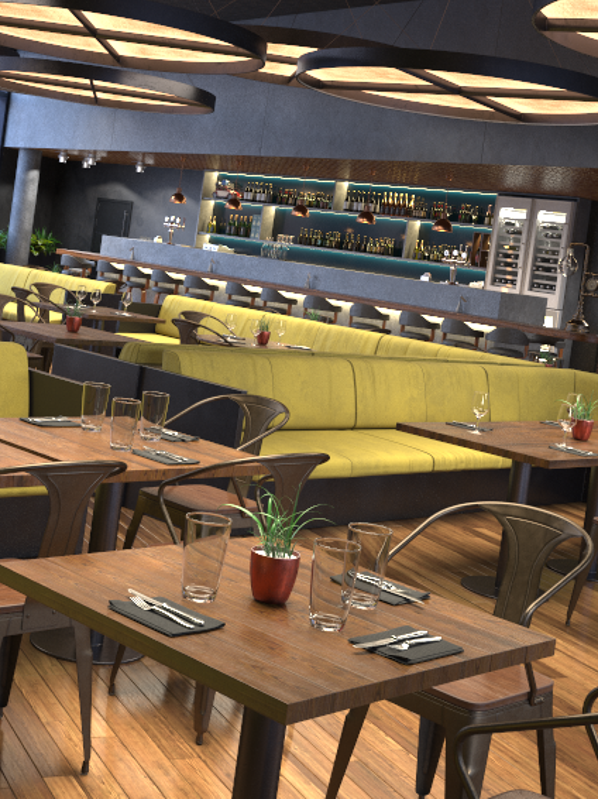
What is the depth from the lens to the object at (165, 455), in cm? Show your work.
Opposite edges: (132, 450), (198, 463)
Actual size across the line of sight ≈ 24.0 cm
Size in the image = sqrt((198 - 132)^2 + (463 - 450)^2) = 67 px
Focal length ≈ 1250 px
Distance from the camera = focal length * actual size / size in the image = 1250 * 24.0 / 67 = 447.8 cm
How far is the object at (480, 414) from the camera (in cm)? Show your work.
Opposite edges: (478, 391), (480, 432)
Actual size across the line of sight ≈ 20.9 cm
Size in the image = sqrt((480 - 478)^2 + (432 - 391)^2) = 41 px
Distance from the camera = focal length * actual size / size in the image = 1250 * 20.9 / 41 = 637.2 cm
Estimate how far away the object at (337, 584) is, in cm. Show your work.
Opposite edges: (338, 538), (329, 631)
Actual size across the line of sight ≈ 19.8 cm
Size in the image = sqrt((338 - 329)^2 + (631 - 538)^2) = 93 px
Distance from the camera = focal length * actual size / size in the image = 1250 * 19.8 / 93 = 266.1 cm
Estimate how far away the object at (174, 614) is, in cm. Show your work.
Opposite edges: (109, 601), (223, 624)
Actual size across the line of sight ≈ 24.1 cm
Size in the image = sqrt((223 - 109)^2 + (624 - 601)^2) = 116 px
Distance from the camera = focal length * actual size / size in the image = 1250 * 24.1 / 116 = 259.7 cm
